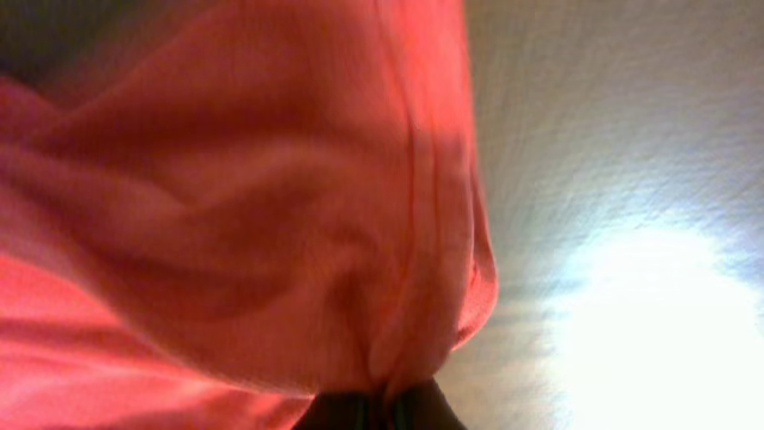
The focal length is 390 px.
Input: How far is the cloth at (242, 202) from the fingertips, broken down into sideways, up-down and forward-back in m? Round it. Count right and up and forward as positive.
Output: [-0.04, 0.03, 0.03]
